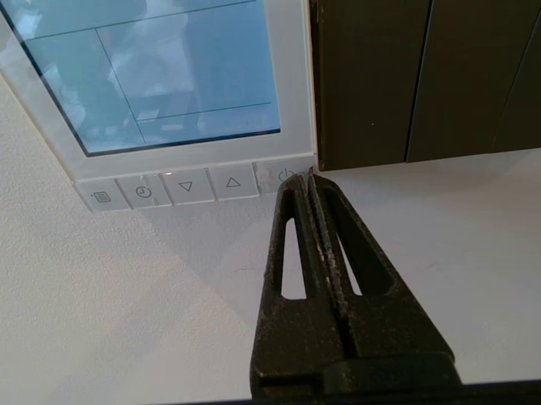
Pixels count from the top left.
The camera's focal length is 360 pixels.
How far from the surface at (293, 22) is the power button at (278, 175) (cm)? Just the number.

4.7

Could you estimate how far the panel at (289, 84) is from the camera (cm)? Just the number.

9.8

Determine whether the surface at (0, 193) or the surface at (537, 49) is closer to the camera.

surface at (537, 49)

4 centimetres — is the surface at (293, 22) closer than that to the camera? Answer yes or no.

No.

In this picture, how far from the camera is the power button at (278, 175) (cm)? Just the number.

11.8

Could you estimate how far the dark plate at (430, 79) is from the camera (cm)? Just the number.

10.3

